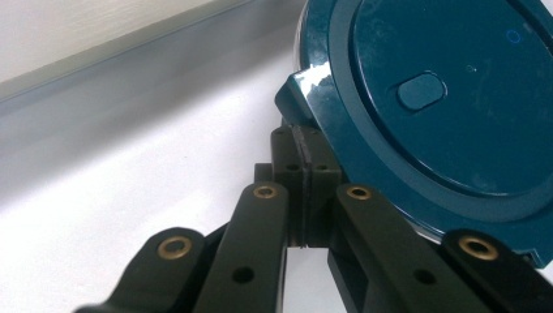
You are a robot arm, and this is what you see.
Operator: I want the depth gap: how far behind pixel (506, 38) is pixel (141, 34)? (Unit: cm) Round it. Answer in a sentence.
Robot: Relative to the camera, pixel (141, 34) is deeper than pixel (506, 38) by 3 cm.
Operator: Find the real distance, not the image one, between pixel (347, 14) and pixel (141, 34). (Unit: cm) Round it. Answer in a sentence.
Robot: The direct distance between pixel (347, 14) and pixel (141, 34) works out to 11 cm.
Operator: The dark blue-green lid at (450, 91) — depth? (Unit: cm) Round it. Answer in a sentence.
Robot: The camera's distance to the dark blue-green lid at (450, 91) comes out to 11 cm.
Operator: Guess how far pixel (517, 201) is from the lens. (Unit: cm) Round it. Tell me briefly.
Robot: Pixel (517, 201) appears at a camera distance of 10 cm.
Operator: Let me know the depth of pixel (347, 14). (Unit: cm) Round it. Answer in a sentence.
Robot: Seen from the camera, pixel (347, 14) lies at a depth of 11 cm.
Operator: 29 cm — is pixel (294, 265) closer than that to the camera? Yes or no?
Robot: Yes.
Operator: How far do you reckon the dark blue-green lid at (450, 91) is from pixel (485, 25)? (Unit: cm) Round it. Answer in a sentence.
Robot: Pixel (485, 25) lies at a distance from the dark blue-green lid at (450, 91) of about 4 cm.
